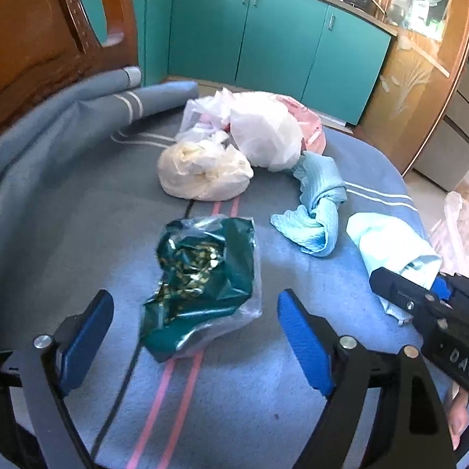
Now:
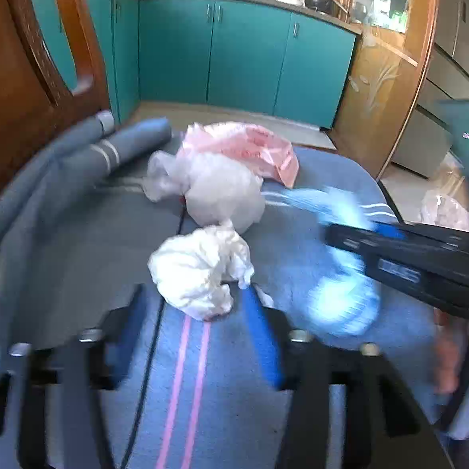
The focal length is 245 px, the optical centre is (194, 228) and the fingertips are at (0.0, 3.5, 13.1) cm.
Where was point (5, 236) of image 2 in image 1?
[12, 165]
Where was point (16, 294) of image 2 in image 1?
[13, 222]
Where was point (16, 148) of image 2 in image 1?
[37, 85]
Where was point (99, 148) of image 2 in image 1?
[123, 98]
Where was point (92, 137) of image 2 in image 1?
[117, 87]
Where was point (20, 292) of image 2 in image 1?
[19, 220]
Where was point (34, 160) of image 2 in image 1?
[53, 99]
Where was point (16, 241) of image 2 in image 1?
[23, 172]
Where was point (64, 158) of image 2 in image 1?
[85, 101]
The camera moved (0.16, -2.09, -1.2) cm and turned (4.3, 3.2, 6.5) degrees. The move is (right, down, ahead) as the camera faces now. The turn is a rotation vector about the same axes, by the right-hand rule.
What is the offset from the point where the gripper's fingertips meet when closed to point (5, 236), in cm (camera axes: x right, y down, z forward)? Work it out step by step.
In image 1: (12, 165)
Lens distortion: too large to triangulate
Depth by eye ≈ 12.0 cm
Right of the camera ≈ -11.9 cm
Down from the camera ≈ 0.5 cm
From the fingertips = (right, down, depth) - fingertips = (-11.9, 0.5, 12.0) - (0.0, 3.5, 13.1) = (-11.9, -3.0, -1.1) cm
Between the fingers? no
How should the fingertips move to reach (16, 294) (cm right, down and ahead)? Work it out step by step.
In image 1: (13, 222)
Lens distortion: too large to triangulate
Depth by eye ≈ 11.5 cm
Right of the camera ≈ -10.8 cm
Down from the camera ≈ 4.0 cm
From the fingertips = (right, down, depth) - fingertips = (-10.8, 4.0, 11.5) - (0.0, 3.5, 13.1) = (-10.8, 0.5, -1.6) cm
Between the fingers? no
